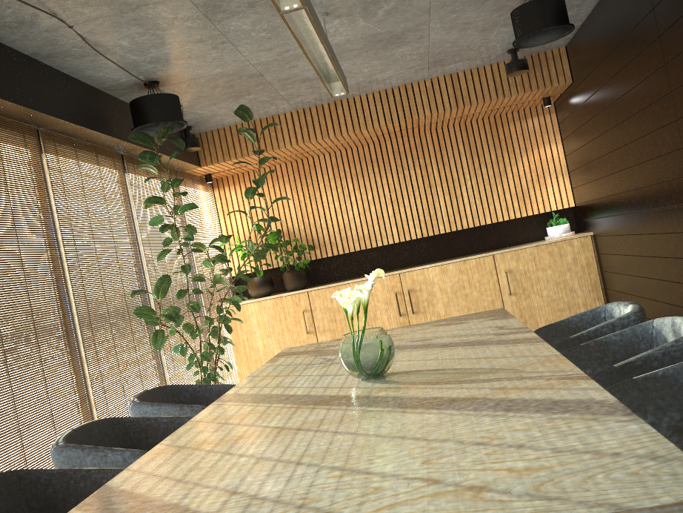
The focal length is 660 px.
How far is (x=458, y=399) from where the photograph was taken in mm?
2572

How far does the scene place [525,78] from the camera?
25.6ft

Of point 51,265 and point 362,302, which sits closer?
point 362,302

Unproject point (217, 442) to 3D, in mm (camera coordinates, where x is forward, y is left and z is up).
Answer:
(2667, 504, -756)

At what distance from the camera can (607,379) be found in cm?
292

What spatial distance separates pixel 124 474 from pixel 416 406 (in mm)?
1141

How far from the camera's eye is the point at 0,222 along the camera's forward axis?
4.50m

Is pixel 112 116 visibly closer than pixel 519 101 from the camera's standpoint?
Yes

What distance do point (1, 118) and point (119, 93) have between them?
1.52m

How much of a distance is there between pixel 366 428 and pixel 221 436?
2.28 ft

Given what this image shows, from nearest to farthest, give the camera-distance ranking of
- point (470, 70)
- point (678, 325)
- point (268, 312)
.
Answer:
point (678, 325), point (470, 70), point (268, 312)

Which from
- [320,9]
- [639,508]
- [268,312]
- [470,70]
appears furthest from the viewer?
[268,312]

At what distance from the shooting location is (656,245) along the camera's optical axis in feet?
20.0

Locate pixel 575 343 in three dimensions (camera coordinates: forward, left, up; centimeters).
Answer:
(382, -135, -50)

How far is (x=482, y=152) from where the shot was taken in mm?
8991

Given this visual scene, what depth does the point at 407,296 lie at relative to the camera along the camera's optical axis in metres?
8.55

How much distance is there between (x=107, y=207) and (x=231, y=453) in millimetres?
4230

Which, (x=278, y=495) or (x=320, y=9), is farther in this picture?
(x=320, y=9)

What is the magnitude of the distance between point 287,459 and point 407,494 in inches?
25.3

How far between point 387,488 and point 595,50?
6113mm

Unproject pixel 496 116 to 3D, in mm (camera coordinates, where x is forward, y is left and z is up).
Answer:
(8957, -2114, 1903)

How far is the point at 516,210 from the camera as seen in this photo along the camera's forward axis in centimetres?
895

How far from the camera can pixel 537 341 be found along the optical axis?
3.48 meters
